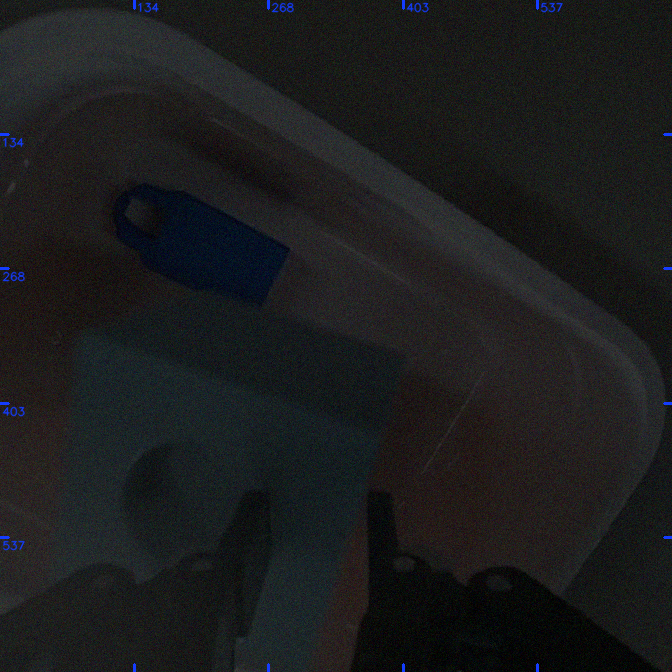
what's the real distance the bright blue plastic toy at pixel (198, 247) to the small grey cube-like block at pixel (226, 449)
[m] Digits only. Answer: 0.19
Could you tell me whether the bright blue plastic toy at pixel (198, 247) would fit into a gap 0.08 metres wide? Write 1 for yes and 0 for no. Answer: 1
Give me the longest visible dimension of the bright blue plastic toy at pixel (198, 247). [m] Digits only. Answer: 0.10
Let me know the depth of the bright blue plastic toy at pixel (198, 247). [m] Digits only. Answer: 0.31
